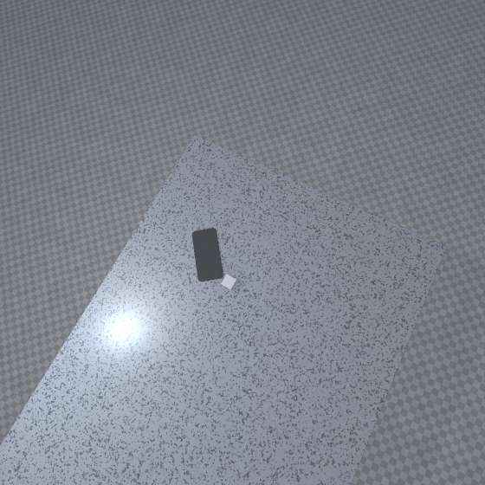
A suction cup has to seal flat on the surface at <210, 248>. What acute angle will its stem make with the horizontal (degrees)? 90
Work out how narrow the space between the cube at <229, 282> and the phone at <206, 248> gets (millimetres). 11
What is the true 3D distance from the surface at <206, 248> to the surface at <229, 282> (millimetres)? 124
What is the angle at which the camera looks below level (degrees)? 75
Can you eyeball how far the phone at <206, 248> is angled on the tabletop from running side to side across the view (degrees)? 80
